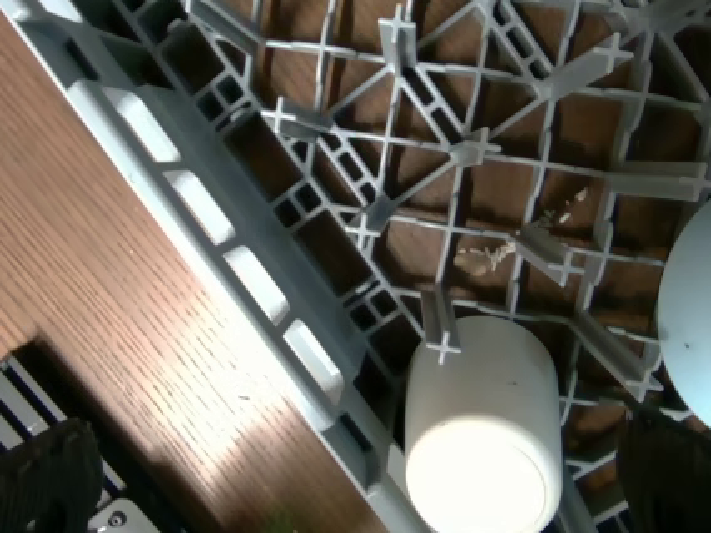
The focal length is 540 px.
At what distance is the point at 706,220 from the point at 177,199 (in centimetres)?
20.7

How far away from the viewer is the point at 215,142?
0.272 m

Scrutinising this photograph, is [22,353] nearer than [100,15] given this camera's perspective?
No

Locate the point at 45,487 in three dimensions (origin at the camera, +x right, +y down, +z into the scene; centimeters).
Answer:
(-4.8, 3.4, 8.3)

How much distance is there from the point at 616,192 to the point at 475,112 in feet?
0.257

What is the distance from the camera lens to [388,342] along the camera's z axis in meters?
0.297

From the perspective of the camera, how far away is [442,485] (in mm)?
206

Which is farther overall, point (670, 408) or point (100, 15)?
point (670, 408)

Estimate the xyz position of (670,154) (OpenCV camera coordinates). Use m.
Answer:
(0.154, -0.055, 0.264)

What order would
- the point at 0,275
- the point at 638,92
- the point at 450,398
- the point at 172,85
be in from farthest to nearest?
1. the point at 0,275
2. the point at 172,85
3. the point at 638,92
4. the point at 450,398

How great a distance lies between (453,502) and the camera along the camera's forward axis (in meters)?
0.206

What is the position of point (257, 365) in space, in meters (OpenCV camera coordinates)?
(-0.058, 0.058, 0.320)

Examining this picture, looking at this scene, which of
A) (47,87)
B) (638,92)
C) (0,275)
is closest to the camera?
(638,92)

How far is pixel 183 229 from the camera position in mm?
202

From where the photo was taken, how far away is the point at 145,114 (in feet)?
0.753

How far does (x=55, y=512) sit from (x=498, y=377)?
0.173m

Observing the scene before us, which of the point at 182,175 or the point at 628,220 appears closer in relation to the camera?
the point at 182,175

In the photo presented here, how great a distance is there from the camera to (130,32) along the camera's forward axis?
27.1 cm

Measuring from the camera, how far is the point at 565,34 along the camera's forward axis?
0.253m

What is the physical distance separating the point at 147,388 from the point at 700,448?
1.028 feet

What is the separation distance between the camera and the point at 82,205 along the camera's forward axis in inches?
12.34

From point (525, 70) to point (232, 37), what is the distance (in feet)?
0.459

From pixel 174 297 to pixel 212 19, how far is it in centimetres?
16.2
